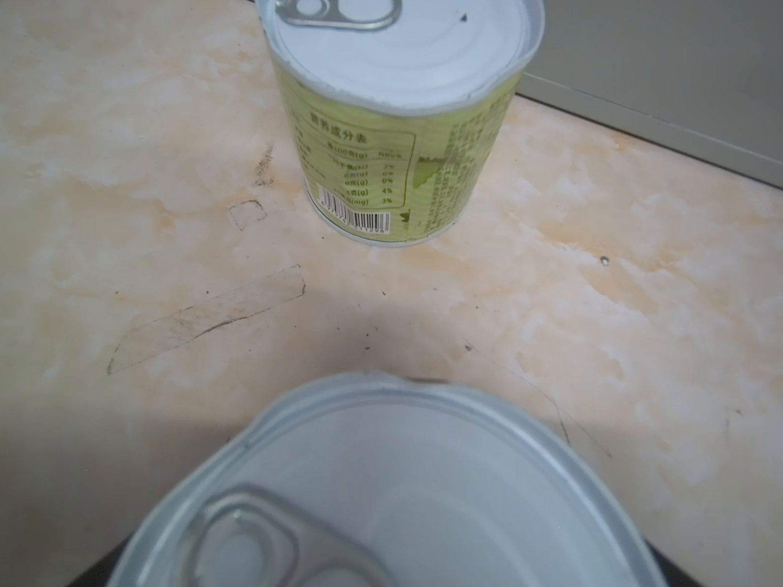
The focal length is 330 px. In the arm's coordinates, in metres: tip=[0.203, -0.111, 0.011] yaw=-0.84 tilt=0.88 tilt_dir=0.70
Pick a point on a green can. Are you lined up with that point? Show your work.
Green can: pixel (395, 128)
Going straight down, the gripper lands at: (379, 466)
Offset right in the image ≈ 0.003 m
Offset up in the image ≈ 0.070 m
Image right, in the arm's axes = (cos(yaw), sin(yaw)) = (cos(-0.84), sin(-0.84)) = (0.667, -0.745)
Image up, in the arm's axes = (-sin(yaw), cos(yaw)) = (0.745, 0.667)
Move = offset right × image right + offset up × image up = 0.003 × (0.667, -0.745) + 0.070 × (0.745, 0.667) = (0.054, 0.044) m
Target = tip + move = (0.203, -0.111) + (0.054, 0.044) = (0.257, -0.067) m
Distance to move = √(0.054² + 0.044²) = 0.070 m
Lined up (within 0.02 m)? 0.070 ≥ 0.02, so no
